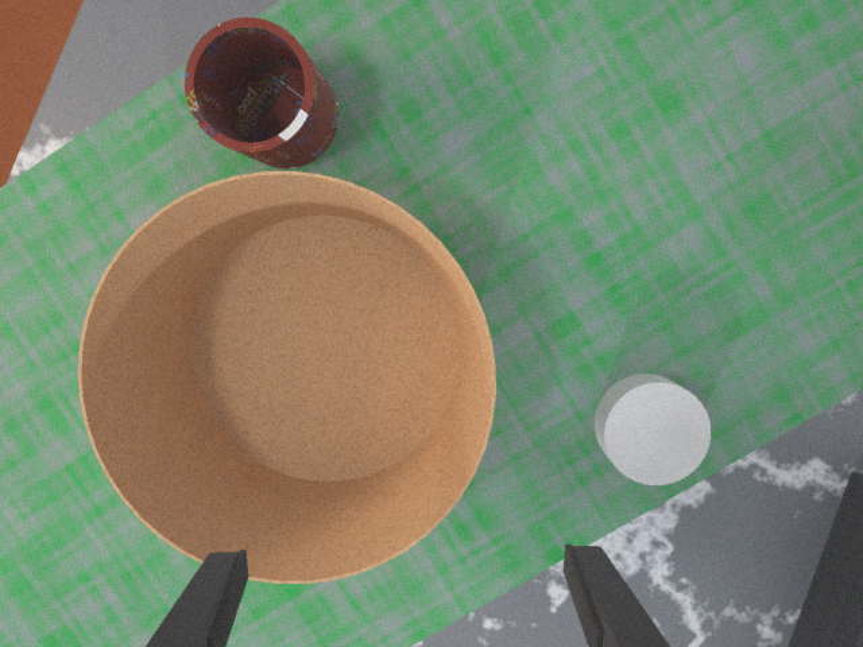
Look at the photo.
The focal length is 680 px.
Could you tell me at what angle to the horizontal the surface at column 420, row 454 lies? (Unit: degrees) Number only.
81
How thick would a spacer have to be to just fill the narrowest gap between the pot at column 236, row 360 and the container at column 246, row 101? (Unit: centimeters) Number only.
1.3
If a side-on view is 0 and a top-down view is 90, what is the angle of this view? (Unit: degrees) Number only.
83
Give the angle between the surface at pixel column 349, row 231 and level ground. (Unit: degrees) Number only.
0
